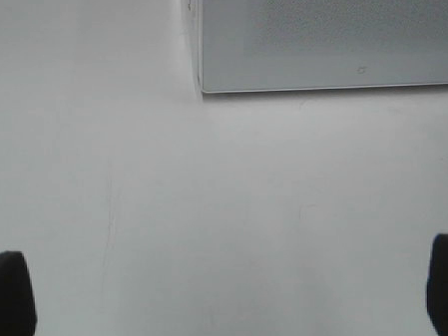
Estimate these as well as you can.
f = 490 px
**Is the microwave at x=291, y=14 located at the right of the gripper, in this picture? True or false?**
True.

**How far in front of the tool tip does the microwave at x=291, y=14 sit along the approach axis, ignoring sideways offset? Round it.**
Roughly 39 centimetres ahead of the tips.

